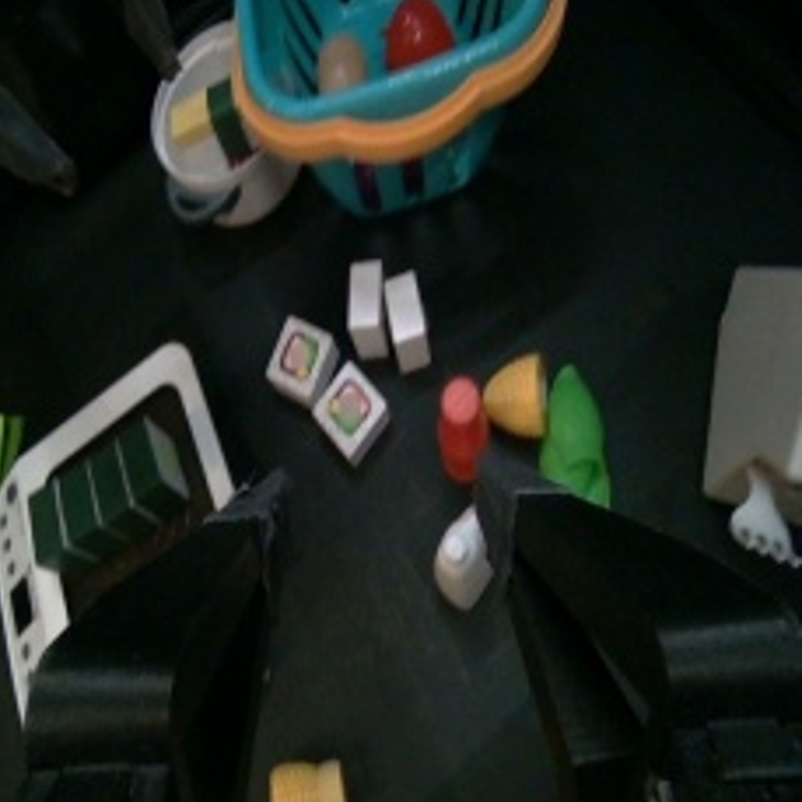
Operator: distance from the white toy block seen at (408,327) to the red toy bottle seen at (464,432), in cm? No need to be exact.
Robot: approx. 8 cm
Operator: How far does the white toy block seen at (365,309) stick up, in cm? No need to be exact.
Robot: approx. 4 cm
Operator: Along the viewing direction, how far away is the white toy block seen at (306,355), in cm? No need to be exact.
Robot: approx. 39 cm
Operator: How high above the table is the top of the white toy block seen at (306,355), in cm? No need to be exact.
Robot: approx. 2 cm
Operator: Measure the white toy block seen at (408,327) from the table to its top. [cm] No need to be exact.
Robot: approx. 4 cm
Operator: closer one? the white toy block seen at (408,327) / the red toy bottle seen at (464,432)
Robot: the red toy bottle
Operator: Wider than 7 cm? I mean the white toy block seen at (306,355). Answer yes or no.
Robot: no
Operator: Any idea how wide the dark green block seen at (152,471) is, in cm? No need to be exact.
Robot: approx. 3 cm
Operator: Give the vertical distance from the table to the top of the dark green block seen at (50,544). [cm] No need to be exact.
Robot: approx. 6 cm
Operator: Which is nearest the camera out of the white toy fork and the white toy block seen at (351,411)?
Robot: the white toy fork
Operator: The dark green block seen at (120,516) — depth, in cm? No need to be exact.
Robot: approx. 34 cm
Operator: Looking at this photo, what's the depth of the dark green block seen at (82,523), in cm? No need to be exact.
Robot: approx. 34 cm
